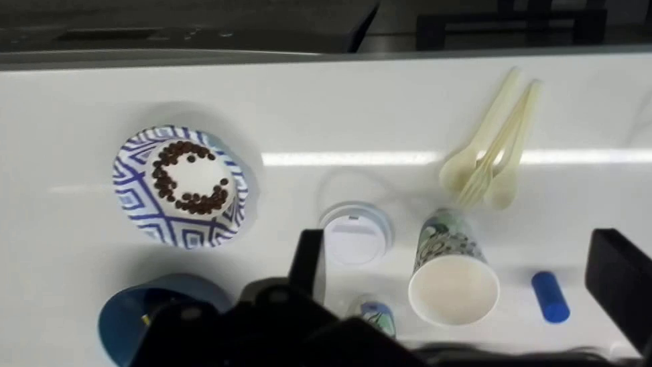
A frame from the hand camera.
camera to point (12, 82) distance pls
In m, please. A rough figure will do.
0.56 metres
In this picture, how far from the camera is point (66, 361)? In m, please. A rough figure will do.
0.76 metres
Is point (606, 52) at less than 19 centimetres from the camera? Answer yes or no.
no
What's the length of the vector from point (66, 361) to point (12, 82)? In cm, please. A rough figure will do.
42 centimetres
